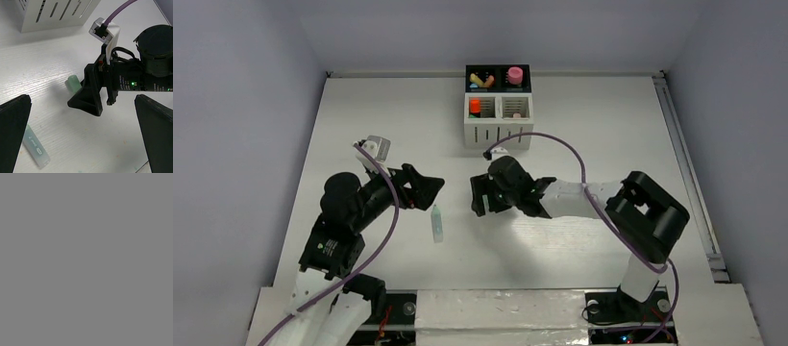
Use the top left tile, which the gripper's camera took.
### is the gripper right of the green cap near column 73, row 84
Yes.

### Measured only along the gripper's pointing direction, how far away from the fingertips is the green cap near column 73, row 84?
About 16.7 centimeters along the axis.

